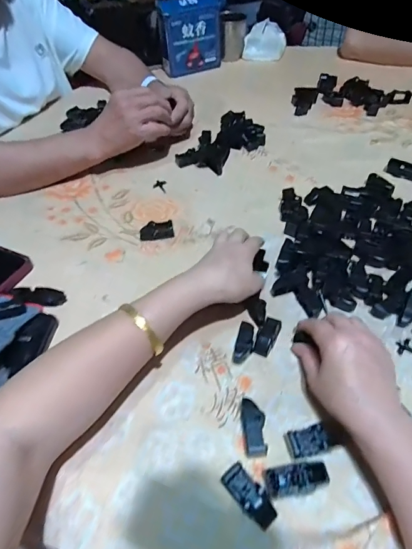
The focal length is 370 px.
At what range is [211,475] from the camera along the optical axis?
0.326 meters

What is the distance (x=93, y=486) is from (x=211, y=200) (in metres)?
0.415

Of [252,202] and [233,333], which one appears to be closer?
[233,333]

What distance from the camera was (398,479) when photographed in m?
0.277

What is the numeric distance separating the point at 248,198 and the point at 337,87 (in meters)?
0.449

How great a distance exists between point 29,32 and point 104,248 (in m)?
0.603

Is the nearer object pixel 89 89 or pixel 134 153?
pixel 134 153

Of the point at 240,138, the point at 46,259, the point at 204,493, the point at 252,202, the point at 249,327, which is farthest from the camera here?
the point at 240,138

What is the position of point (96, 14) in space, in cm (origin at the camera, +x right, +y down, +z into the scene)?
(-48.2, -115.1, 164.9)

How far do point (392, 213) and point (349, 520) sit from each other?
1.299 ft

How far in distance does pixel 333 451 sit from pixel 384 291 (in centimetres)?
19.5

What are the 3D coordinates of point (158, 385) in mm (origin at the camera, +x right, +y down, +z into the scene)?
(-49, 114, 383)

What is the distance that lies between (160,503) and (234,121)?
655mm

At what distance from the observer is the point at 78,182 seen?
644mm

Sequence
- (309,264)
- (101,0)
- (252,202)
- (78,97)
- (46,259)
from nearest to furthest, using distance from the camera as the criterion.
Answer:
(309,264), (46,259), (252,202), (78,97), (101,0)

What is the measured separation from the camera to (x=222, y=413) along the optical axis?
1.190ft

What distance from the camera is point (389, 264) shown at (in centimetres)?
47.2

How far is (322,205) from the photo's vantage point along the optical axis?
538 millimetres

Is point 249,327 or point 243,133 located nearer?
point 249,327

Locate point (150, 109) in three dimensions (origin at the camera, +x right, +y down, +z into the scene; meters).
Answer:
(-0.089, -0.267, 0.602)

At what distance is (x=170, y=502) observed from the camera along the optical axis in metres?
0.314

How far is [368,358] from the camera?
1.042 feet

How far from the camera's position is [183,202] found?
1.933 feet
